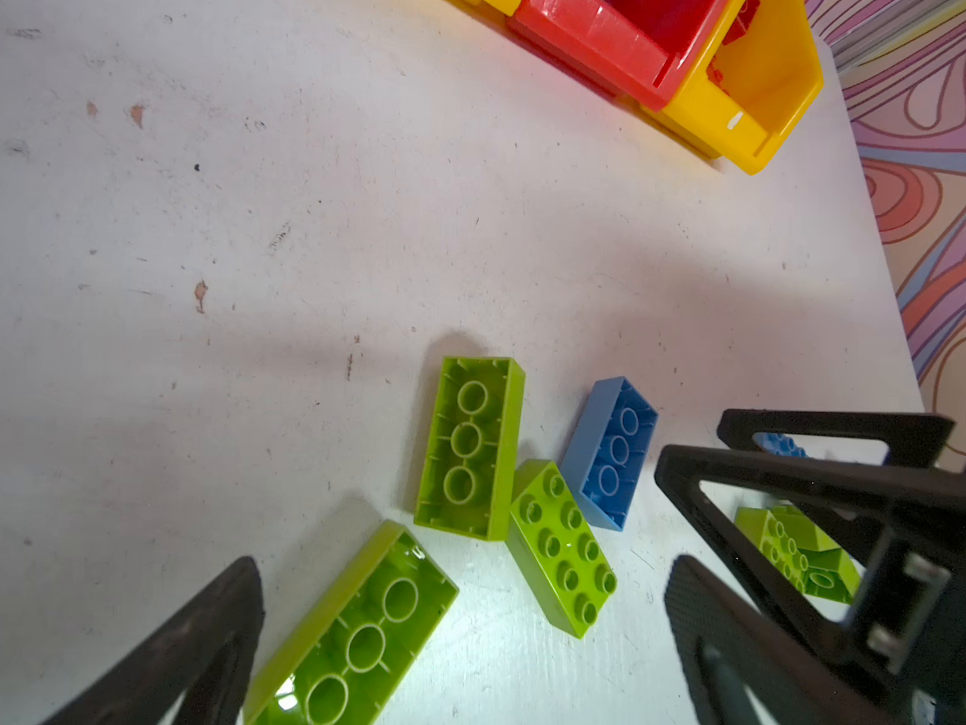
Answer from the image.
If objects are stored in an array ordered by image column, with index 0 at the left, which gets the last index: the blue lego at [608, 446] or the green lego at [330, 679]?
the blue lego
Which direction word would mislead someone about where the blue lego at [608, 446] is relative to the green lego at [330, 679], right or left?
left
